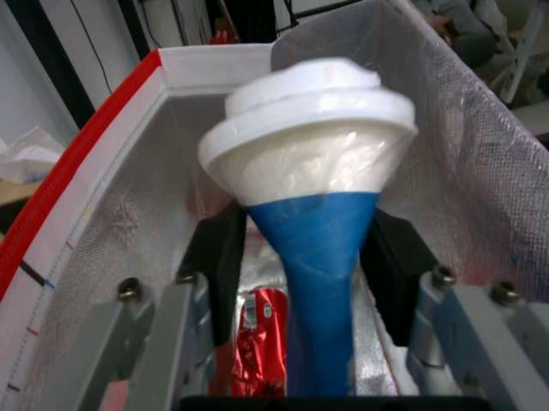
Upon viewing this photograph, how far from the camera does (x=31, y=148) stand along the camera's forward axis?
507 mm

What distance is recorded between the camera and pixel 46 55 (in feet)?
2.071

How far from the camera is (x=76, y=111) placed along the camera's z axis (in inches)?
27.49

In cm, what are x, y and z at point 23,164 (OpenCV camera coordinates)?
(-47.3, -6.1, 51.1)

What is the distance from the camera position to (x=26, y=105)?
64.4 centimetres

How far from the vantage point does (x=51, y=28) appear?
62.8 centimetres

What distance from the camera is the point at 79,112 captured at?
0.703 m

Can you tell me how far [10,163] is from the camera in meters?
0.501

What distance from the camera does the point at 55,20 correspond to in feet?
2.138

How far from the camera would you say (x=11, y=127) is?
0.606 meters

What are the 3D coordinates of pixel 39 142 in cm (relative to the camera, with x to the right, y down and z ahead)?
(-44.5, -9.2, 51.3)
